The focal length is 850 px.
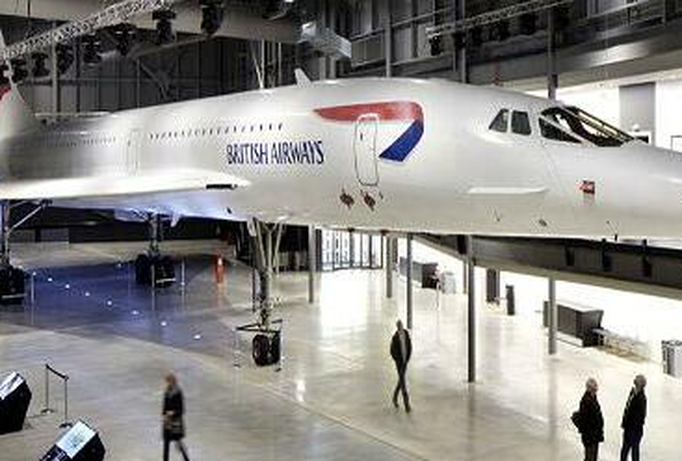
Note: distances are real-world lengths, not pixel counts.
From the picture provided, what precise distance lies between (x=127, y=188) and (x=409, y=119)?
761 centimetres

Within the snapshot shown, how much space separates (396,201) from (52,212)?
93.7ft

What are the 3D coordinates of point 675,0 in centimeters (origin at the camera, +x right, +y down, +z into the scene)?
(653, -447, 1656)

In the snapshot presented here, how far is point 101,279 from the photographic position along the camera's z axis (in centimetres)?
2799

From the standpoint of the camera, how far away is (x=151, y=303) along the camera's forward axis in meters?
23.3

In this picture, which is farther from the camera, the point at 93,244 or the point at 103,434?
the point at 93,244

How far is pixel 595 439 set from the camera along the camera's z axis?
981 cm

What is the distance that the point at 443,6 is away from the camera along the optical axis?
2332 cm

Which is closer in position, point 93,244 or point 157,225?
point 157,225

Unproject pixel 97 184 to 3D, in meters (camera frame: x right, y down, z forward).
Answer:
(-5.35, -0.99, 18.82)

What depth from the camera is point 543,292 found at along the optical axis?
22.5 m

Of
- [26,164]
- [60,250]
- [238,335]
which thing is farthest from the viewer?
[60,250]

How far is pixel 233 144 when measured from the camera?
16.0 m

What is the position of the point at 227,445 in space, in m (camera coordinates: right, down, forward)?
(-1.57, 2.98, 11.64)

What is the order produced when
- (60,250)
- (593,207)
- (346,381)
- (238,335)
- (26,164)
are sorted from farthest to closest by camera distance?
(60,250)
(26,164)
(238,335)
(346,381)
(593,207)

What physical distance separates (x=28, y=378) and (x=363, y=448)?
6.82 meters

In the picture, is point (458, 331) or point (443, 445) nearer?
point (443, 445)

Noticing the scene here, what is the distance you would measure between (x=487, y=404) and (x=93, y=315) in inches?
453

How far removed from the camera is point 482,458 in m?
11.3

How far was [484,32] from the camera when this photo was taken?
21198mm

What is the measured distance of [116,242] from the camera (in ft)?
134

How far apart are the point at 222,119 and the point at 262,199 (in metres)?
2.09

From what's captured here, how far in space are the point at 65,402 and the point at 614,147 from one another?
28.5 feet
